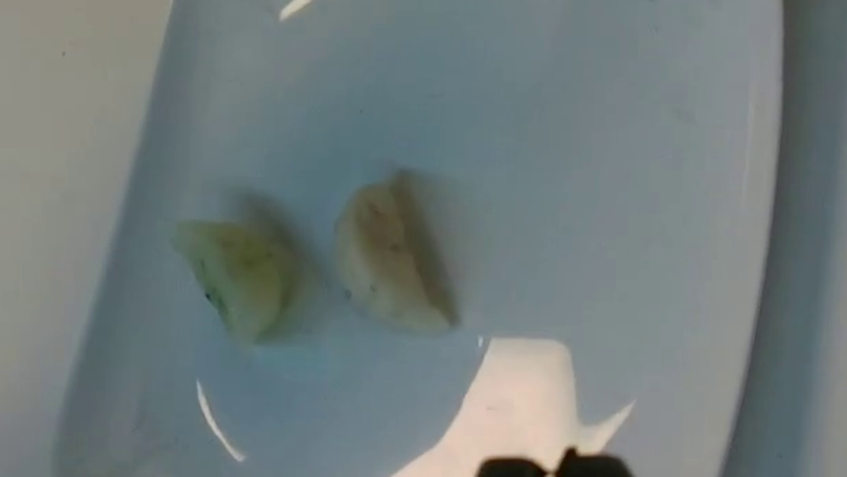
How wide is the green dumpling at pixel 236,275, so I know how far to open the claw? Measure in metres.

0.031 metres

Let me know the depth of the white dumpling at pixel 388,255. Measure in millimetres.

392 millimetres

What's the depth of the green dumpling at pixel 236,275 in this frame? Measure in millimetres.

411 millimetres

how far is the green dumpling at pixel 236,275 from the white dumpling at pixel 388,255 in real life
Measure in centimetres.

5.5 centimetres

